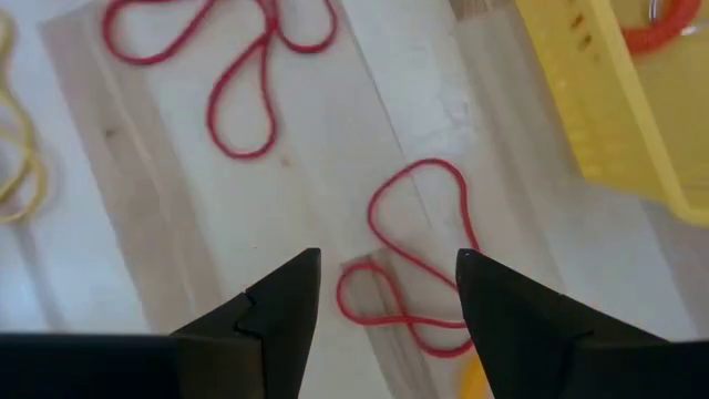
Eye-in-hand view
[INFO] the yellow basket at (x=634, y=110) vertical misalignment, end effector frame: 4.4 cm up.
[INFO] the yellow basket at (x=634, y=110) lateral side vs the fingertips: Right.
